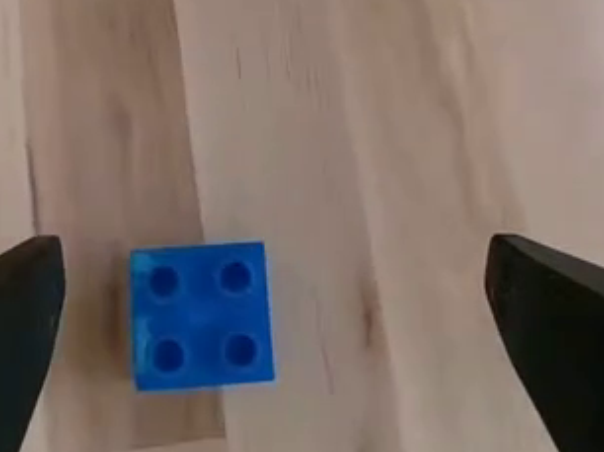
How wide is the small blue block, for grasping purposes? Roughly is fine.
=> 0.03 metres
Could you estimate how far the small blue block is from the camera? Roughly is fine.
=> 0.14 metres
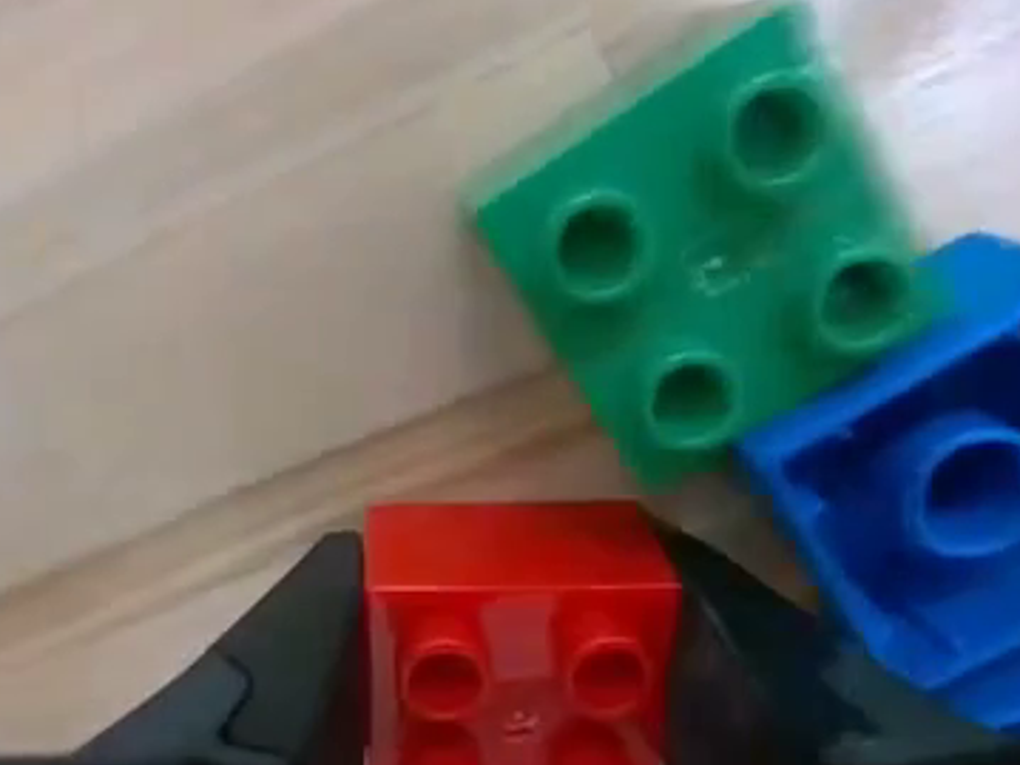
How wide is the green cube at column 708, row 240, for grasping purposes? Roughly is fine.
=> 0.03 metres
Could you estimate how far the green cube at column 708, row 240 is from the camera? Roughly is fine.
=> 0.08 metres
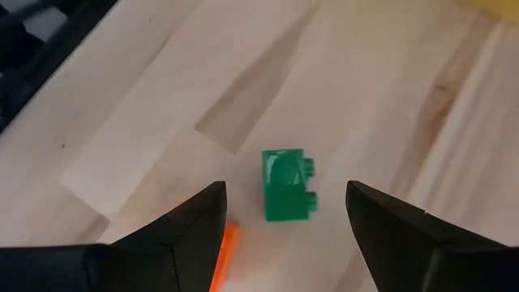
How wide is the green block, for grasping purposes? Roughly is fine.
=> 0.02 metres
Could you estimate how far the green block is from the camera? Roughly is fine.
=> 0.12 metres
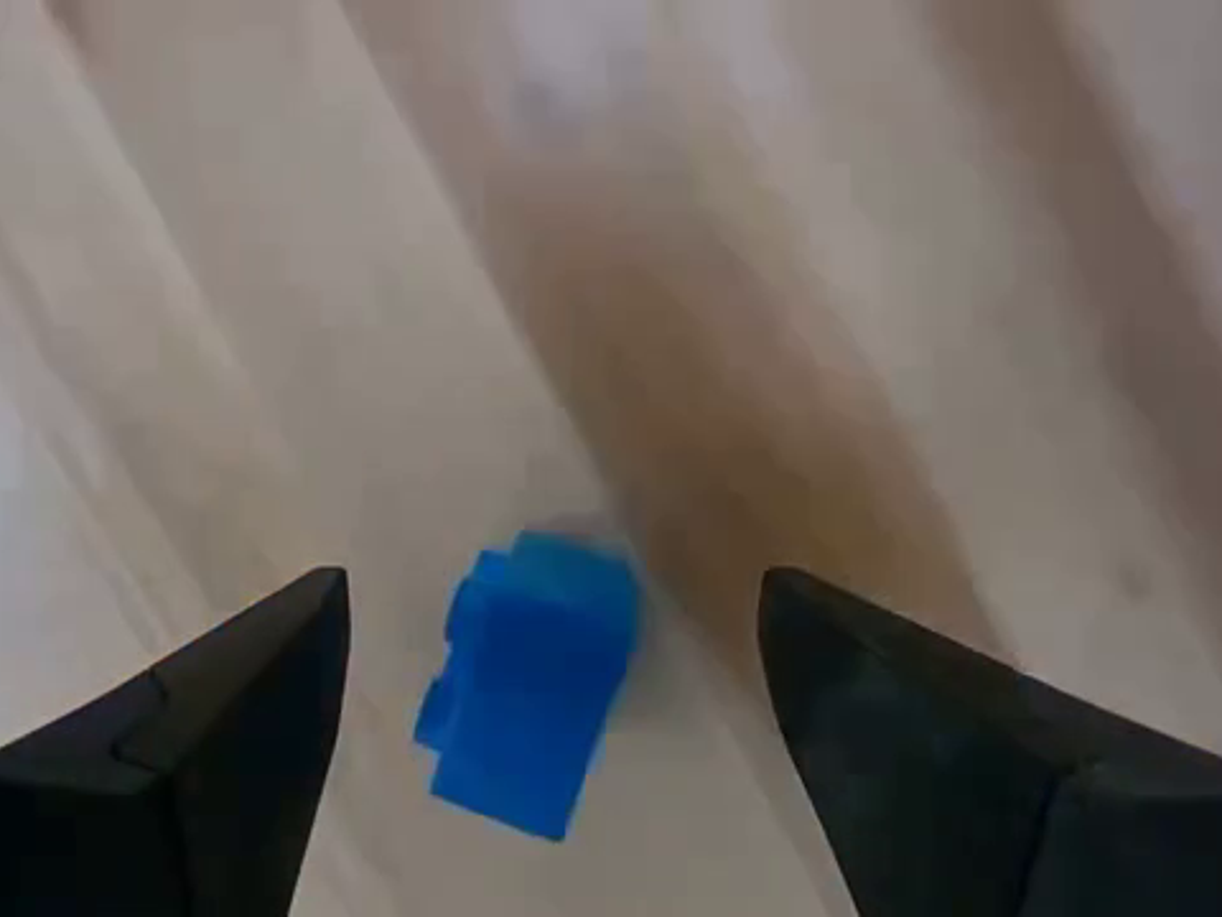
Could you estimate how far the small blue block is from the camera? Roughly is fine.
=> 0.11 metres
